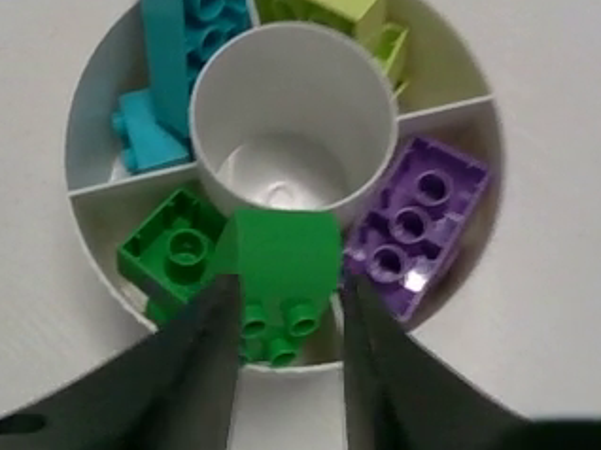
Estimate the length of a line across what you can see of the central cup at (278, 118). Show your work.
Real size ≈ 6.3 cm
Endpoints: (189, 109), (396, 132)
Size in the image = sqrt((396 - 189)^2 + (132 - 109)^2) = 208 px
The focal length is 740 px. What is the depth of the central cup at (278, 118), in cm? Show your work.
Depth = focal length * real size / size in the image = 740 * 6.3 / 208 = 22.4 cm
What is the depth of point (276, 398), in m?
0.313
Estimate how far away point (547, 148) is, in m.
0.357
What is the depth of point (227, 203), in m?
0.226
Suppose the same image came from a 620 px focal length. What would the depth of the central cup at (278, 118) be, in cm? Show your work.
Depth = focal length * real size / size in the image = 620 * 6.3 / 208 = 18.8 cm
